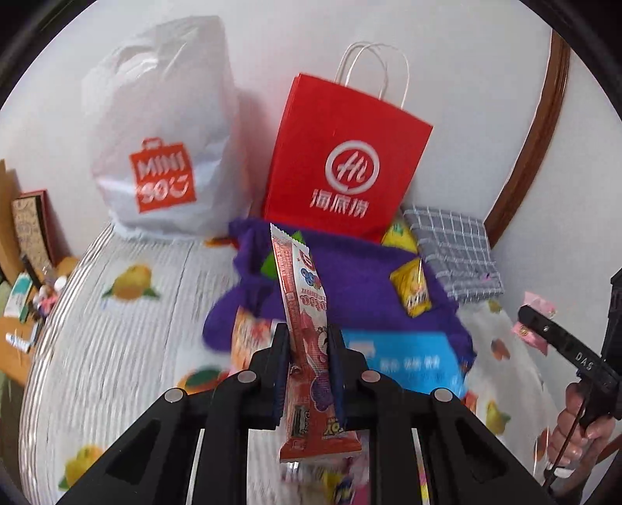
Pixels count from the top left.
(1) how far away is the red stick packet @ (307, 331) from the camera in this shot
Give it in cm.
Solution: Close to 10.9 cm.
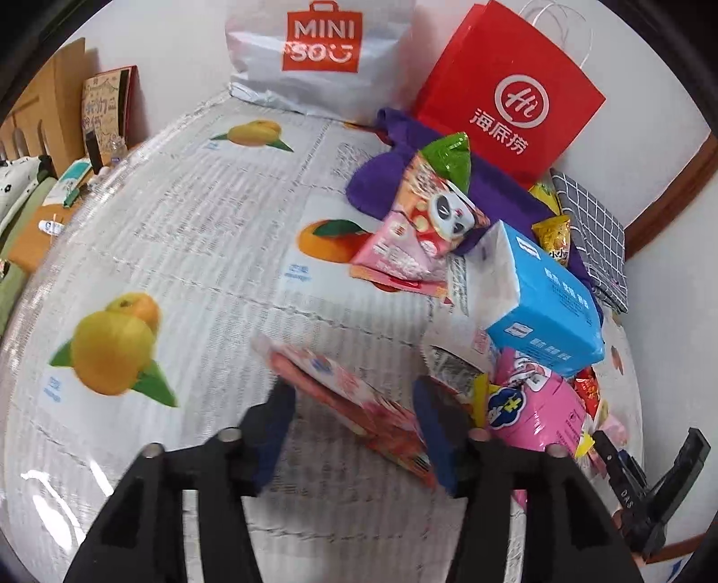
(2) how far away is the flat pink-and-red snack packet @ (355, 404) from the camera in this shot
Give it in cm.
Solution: Close to 13.1 cm.
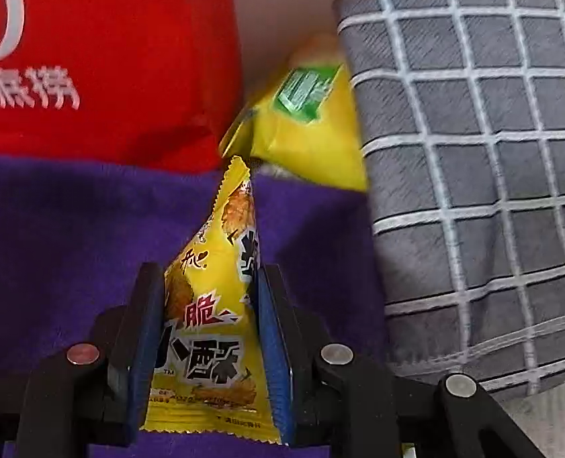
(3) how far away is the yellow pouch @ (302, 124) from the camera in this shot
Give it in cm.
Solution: Close to 22.0 cm.
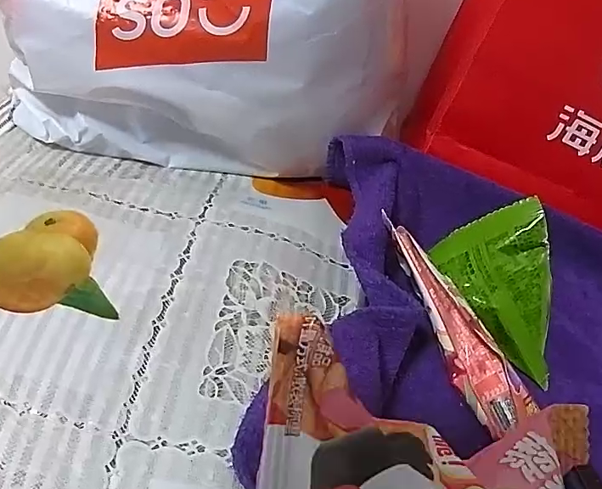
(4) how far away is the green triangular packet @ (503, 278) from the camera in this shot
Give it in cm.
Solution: Close to 22.1 cm.
